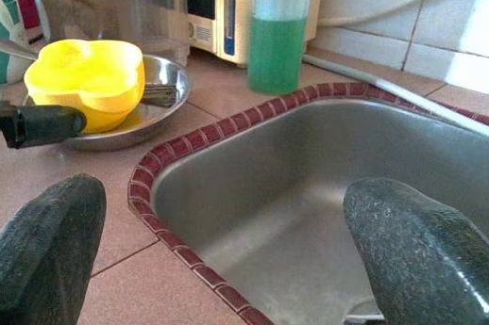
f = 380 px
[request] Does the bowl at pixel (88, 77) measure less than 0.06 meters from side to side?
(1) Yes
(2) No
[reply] 2
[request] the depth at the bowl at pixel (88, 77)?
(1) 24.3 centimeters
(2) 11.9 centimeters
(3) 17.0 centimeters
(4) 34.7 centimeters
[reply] 4
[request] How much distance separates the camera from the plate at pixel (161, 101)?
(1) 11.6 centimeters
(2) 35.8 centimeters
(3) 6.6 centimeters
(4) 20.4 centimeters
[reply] 2
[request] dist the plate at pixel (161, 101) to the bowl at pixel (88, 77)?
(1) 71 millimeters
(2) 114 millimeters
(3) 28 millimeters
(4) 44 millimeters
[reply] 1
